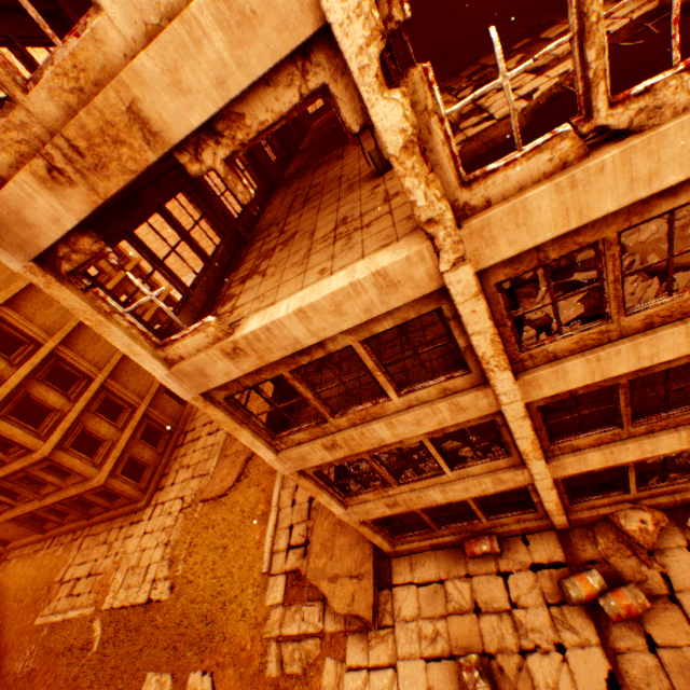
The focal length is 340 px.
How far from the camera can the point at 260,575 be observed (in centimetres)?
1310

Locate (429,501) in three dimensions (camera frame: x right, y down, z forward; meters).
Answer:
(2.14, 3.97, 8.73)

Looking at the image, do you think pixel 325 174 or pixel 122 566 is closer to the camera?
pixel 325 174

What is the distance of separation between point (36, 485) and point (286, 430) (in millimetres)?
22018

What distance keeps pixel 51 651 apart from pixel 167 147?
2495 centimetres

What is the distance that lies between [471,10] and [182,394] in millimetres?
17764

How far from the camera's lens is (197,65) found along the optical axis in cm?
319

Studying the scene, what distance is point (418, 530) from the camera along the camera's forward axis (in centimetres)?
1040

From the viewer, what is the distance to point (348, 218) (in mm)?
6664

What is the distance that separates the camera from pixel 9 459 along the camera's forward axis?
714 inches

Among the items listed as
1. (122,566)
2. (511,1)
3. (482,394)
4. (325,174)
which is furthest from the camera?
(122,566)

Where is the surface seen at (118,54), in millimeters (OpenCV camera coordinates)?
(-2137, -2735, 3248)

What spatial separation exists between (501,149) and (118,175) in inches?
515

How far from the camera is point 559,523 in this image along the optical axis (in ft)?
30.2

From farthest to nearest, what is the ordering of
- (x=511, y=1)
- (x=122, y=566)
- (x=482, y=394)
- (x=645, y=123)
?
(x=122, y=566), (x=511, y=1), (x=482, y=394), (x=645, y=123)

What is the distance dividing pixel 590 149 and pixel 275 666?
15041 mm

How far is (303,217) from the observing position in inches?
332

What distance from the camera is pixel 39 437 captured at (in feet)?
57.2

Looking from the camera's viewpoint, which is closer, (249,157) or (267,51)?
(267,51)

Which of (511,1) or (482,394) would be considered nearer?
(482,394)

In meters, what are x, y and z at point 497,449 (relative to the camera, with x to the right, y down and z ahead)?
(3.68, 2.51, 8.31)

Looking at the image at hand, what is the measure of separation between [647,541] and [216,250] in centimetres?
1257

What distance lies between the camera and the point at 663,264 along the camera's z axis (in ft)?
18.7
